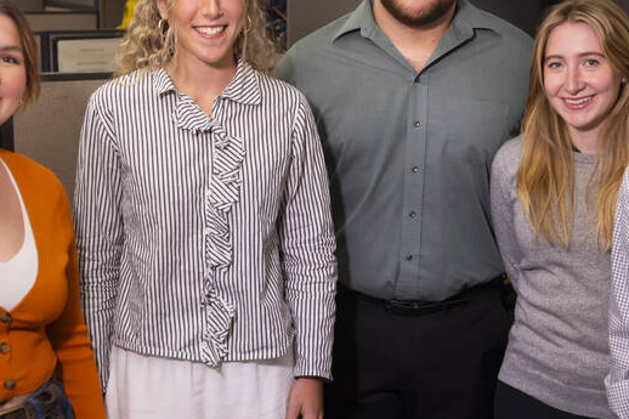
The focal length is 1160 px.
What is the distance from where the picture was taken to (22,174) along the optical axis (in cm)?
170

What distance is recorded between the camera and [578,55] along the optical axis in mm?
1853

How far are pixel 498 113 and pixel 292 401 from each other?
25.8 inches

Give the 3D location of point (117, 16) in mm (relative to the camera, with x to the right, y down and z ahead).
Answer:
(-1116, -1101, 6746)

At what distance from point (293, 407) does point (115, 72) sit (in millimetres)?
656

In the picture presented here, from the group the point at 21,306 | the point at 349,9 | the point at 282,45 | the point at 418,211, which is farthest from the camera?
the point at 282,45

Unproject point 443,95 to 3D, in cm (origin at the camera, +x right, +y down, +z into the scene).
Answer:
(24, -21, 214)

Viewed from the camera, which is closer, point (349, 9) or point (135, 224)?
point (135, 224)

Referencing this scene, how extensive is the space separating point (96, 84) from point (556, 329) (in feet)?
3.88

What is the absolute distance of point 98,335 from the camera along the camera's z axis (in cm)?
194

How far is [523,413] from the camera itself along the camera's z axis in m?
1.94

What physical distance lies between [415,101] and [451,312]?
399 millimetres

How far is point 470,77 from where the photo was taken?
85.1 inches

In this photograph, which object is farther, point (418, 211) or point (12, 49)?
point (418, 211)

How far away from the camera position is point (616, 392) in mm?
1709

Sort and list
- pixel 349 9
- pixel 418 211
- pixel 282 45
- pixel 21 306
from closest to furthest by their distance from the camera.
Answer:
pixel 21 306
pixel 418 211
pixel 349 9
pixel 282 45

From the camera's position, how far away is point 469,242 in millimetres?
2142

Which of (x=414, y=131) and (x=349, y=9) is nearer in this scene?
(x=414, y=131)

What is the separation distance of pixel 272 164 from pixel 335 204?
1.09 feet

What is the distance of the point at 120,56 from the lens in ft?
6.60

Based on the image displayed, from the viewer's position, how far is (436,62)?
84.9 inches

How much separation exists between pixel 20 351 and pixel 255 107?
548 mm

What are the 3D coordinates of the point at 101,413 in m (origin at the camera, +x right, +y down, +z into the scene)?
(-0.32, 0.31, 1.81)
